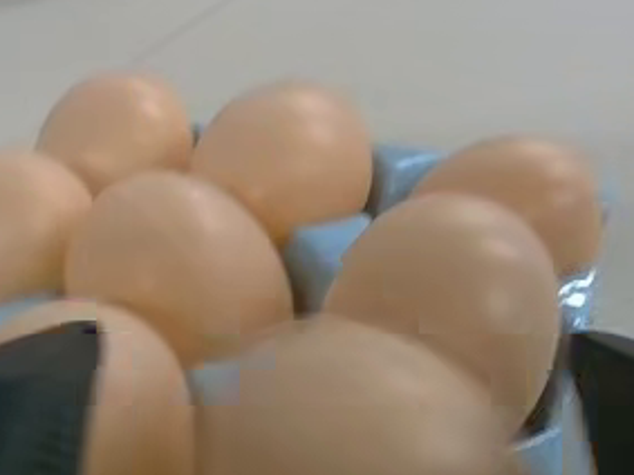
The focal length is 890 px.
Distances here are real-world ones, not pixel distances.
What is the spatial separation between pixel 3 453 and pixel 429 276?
3.45 inches

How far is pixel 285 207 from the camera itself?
19.6 centimetres

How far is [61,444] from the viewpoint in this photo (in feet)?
0.267

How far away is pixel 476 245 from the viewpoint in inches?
5.78

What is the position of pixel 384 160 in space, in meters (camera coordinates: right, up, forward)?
(0.016, 0.019, 0.222)

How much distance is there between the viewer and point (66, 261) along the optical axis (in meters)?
0.175

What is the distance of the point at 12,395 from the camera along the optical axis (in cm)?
7.6

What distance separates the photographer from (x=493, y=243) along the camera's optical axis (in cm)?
14.7

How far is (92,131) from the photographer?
8.63 inches

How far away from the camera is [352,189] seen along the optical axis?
20.5cm

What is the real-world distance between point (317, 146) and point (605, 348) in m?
0.117

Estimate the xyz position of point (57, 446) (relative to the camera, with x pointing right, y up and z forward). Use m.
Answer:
(-0.024, -0.020, 0.080)

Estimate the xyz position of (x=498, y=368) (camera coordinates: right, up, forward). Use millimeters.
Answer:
(27, -20, 133)

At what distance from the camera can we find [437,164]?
0.202 metres
